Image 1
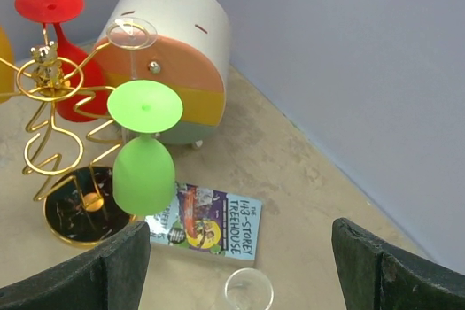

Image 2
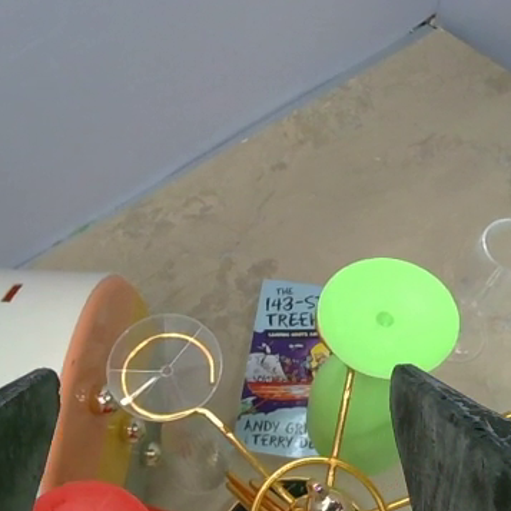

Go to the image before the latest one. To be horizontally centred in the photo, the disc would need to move right.
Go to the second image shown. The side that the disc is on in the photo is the right.
